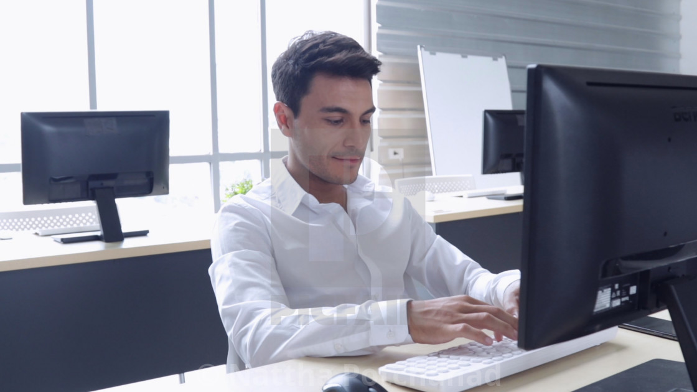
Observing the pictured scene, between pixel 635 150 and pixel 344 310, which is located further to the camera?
pixel 344 310

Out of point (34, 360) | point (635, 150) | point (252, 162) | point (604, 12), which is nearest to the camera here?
point (635, 150)

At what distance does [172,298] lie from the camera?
2.41 metres

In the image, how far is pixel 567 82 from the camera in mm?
756

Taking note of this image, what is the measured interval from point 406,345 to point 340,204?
1.55ft

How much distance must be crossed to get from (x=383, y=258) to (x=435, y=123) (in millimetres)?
3597

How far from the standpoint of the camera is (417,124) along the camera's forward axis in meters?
5.24

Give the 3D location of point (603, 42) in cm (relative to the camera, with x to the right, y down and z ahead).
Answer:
(269, -161, 670)

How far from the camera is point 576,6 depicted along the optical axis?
21.1ft

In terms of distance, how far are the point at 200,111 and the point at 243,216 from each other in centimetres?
346

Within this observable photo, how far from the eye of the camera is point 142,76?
4.41m

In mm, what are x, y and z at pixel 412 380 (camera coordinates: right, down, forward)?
(95, 274, 944)

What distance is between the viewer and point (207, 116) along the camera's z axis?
15.4ft

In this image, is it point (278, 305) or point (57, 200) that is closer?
point (278, 305)

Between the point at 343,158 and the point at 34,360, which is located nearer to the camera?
the point at 343,158

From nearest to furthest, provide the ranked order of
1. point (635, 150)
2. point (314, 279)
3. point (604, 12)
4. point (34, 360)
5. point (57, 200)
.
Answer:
point (635, 150) → point (314, 279) → point (34, 360) → point (57, 200) → point (604, 12)

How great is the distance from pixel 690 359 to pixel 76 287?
2.00 meters

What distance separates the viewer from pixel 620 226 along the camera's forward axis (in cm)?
80

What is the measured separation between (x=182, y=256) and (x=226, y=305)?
1.30m

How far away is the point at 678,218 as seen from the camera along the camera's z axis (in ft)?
2.82

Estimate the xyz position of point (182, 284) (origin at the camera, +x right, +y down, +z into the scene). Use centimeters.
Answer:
(-64, 34, 244)

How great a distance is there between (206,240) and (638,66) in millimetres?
6070

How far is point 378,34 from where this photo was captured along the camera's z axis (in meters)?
4.93
